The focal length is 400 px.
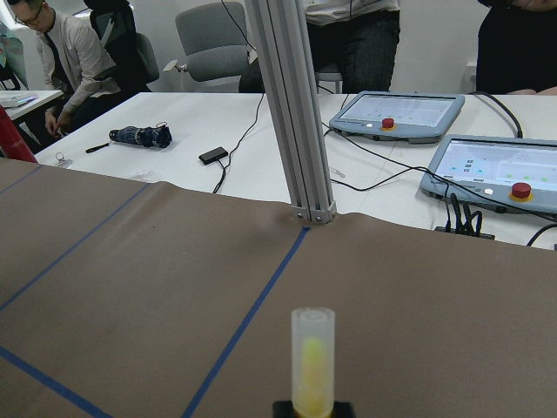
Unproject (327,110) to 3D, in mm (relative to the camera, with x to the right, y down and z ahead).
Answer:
(148, -295, 1215)

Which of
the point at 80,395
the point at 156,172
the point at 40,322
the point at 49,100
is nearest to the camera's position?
the point at 80,395

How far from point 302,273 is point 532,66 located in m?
1.008

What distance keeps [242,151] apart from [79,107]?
59.97 inches

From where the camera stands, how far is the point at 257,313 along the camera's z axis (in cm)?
52.0

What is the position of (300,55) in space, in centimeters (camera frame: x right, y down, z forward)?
(2.6, -18.2, 48.1)

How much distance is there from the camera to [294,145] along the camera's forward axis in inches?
22.27

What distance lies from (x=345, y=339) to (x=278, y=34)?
1.198ft

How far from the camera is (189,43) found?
8.263ft

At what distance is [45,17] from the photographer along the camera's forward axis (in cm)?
207.8

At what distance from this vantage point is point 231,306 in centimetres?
53.9

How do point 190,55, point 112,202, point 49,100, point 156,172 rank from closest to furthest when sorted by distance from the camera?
point 112,202, point 156,172, point 49,100, point 190,55

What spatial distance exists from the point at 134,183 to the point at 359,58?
86.6 centimetres

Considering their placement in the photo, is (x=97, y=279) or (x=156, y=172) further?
(x=156, y=172)

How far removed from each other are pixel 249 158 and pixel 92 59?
1.625 m

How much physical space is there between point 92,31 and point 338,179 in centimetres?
194.9

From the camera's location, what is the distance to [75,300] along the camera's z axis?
0.612 m

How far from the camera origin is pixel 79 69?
2239 mm

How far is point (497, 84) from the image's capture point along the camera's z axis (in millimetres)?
1196

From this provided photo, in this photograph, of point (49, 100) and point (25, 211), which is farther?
point (49, 100)

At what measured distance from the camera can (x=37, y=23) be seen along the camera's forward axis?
2071 millimetres

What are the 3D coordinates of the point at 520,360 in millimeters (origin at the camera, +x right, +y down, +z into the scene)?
(244, 154, 404)

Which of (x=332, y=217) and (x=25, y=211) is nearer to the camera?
(x=332, y=217)
